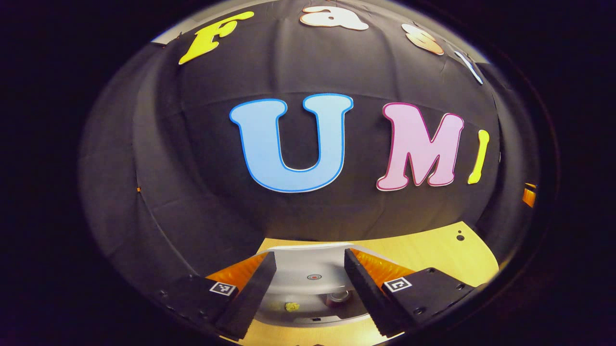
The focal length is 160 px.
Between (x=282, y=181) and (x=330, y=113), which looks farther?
(x=282, y=181)

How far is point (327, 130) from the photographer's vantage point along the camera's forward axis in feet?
1.260

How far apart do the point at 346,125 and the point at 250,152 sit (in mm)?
275

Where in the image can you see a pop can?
(339, 295)

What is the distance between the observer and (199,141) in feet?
1.303

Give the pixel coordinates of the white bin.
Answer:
[308, 318]

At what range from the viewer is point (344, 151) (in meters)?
0.410

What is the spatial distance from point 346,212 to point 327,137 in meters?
0.296

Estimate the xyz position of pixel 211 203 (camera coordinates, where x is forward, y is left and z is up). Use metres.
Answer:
(0.522, 0.385, -0.119)

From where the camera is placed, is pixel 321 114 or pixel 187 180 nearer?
pixel 321 114

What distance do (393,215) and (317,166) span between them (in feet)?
1.260

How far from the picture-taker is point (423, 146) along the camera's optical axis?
374mm

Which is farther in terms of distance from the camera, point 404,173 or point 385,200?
point 385,200

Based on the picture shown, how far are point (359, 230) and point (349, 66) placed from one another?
25.77 inches

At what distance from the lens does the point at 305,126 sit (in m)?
0.381

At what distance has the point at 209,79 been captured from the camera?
302 mm

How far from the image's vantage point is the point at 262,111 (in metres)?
0.358

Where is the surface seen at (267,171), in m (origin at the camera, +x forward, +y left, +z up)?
(0.435, 0.118, 0.018)

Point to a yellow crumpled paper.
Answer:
(291, 306)

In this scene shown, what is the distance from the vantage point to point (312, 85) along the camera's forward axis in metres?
0.333
